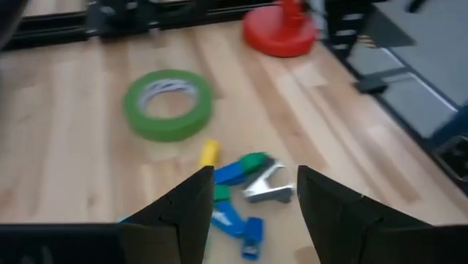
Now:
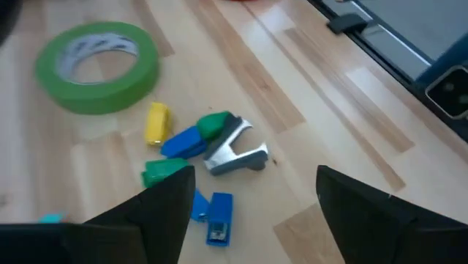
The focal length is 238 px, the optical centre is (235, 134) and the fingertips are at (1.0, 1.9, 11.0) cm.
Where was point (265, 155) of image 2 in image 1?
[293, 192]
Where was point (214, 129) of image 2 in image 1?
[253, 165]
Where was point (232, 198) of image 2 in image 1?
[262, 222]
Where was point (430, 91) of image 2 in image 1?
[442, 153]
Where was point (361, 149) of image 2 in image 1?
[372, 195]
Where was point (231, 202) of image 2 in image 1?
[262, 225]
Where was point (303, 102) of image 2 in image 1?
[328, 150]
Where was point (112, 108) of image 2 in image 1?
[174, 138]
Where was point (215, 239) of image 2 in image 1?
[248, 253]
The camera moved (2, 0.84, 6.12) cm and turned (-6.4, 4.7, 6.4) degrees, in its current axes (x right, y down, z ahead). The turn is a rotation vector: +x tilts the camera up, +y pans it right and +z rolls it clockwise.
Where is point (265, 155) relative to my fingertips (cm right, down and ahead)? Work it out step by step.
Same point in image 1: (293, 192)
Lens distortion: small
With the camera's turn undone = (293, 192) rotated by (6.4, -4.7, -6.4) degrees = (276, 158)
Shift in x = 276 - 265 = 11 px
Pixels from centre = 276 - 235 = 41 px
Depth = (focal length * move right - pixels from centre * move ahead) / shift = (238 * 2 - 41 * 6.12) / 11 = (476 - 250.92) / 11 = 225.08 / 11 = 20.5 cm
Right of the camera = (x - centre x) * depth / focal length = (265 - 235) * 20.5 / 238 = 2.6 cm
Down from the camera = (y - centre y) * depth / focal length = (155 - 134) * 20.5 / 238 = 1.8 cm
From the fingertips = (right, down, depth) - fingertips = (2.6, 1.8, 20.5) - (1.0, 1.9, 11.0) = (1.6, -0.1, 9.5) cm
Between the fingers? no
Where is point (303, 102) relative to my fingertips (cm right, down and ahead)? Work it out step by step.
Same point in image 1: (328, 150)
Lens distortion: small
With the camera's turn undone = (328, 150) rotated by (6.4, -4.7, -6.4) degrees = (306, 114)
Shift in y = 114 - 102 = 12 px
Pixels from centre = 114 - 134 = -20 px
Depth = (focal length * move down - pixels from centre * move ahead) / shift = (238 * 0.84 - (-20) * 6.12) / 12 = (199.92 - (-122.4)) / 12 = 322.32 / 12 = 26.9 cm
Right of the camera = (x - centre x) * depth / focal length = (303 - 235) * 26.9 / 238 = 7.7 cm
Down from the camera = (y - centre y) * depth / focal length = (102 - 134) * 26.9 / 238 = -3.6 cm
From the fingertips = (right, down, depth) - fingertips = (7.7, -3.6, 26.9) - (1.0, 1.9, 11.0) = (6.7, -5.5, 15.9) cm
Between the fingers? no
